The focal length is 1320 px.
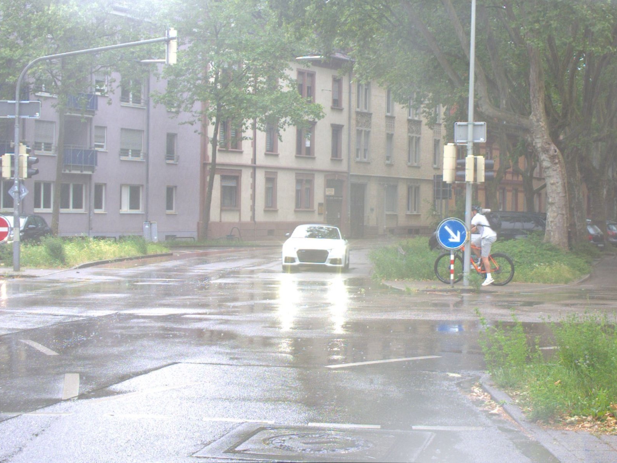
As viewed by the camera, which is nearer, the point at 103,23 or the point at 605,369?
the point at 605,369

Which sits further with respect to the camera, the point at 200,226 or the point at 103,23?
the point at 200,226

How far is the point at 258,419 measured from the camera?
9460 millimetres

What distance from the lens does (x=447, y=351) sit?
27.6 meters

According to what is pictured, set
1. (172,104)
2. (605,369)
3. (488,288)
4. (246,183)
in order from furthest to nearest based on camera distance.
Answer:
(246,183)
(172,104)
(488,288)
(605,369)

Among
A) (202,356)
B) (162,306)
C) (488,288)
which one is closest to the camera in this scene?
(202,356)

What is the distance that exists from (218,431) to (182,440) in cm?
42

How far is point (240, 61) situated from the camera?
62.6 meters

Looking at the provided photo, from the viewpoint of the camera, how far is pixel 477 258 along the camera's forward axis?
27.6 metres

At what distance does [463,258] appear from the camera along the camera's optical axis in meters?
27.7

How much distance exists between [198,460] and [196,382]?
326 centimetres

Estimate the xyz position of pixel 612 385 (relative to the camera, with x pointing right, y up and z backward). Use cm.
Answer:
(234, -117, -1021)

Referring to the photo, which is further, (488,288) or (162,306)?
(488,288)

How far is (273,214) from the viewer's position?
3086 inches

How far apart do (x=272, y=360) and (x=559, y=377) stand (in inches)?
124

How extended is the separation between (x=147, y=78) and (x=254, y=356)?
43953 mm

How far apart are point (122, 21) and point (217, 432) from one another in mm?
48275

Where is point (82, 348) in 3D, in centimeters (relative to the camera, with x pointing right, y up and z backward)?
(-516, -266, -3010)

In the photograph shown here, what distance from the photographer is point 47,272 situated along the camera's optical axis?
29854 mm

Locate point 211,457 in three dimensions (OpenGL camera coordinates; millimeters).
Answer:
(-588, -1360, -8001)

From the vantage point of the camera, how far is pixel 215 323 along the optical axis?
657 inches

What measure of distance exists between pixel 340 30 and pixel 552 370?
32445mm

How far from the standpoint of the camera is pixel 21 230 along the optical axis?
29875 millimetres
